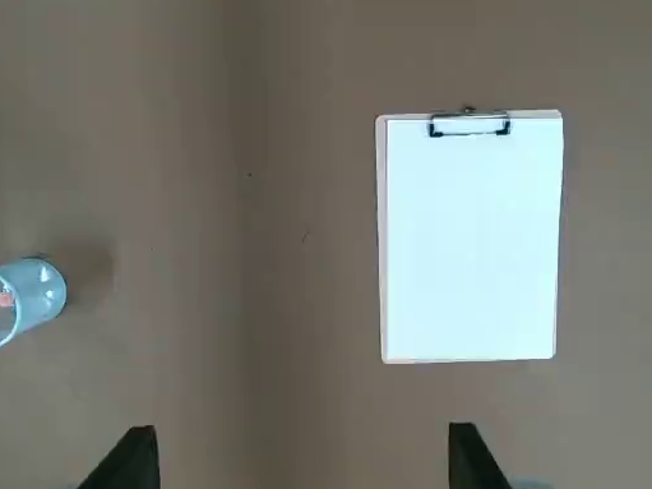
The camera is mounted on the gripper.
In this image, the depth of the white clipboard @ x=470, y=239 is roughly 606 mm.
In this image, the depth of the point at x=498, y=24 is roughly 574 mm.
In this image, the depth of the point at x=336, y=82 is roughly 588 mm.
In this image, the depth of the point at x=169, y=290 is roughly 625 mm.
In this image, the depth of the point at x=337, y=195 is roughly 604 mm.
In this image, the depth of the point at x=156, y=313 is roughly 629 mm.
Between the point at x=234, y=151 and the white clipboard @ x=470, y=239, the distance is 308 mm.
Along the camera's viewing axis, the point at x=234, y=151 is 602 mm out.
